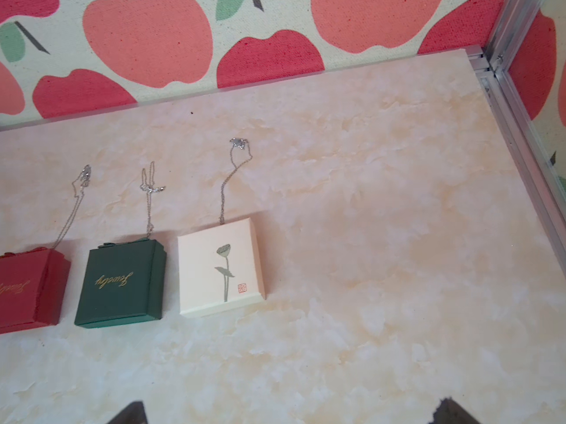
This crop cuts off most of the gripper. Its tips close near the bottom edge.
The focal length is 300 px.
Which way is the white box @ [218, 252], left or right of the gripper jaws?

left

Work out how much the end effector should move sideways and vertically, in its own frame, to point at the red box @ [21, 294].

left by 12.4 inches, down by 4.2 inches

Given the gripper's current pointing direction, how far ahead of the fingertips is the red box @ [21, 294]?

8.7 inches

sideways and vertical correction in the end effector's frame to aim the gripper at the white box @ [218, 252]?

left by 3.2 inches, down by 2.3 inches

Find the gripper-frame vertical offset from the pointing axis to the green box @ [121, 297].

down by 3.9 inches

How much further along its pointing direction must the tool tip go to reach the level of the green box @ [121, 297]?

8.0 inches

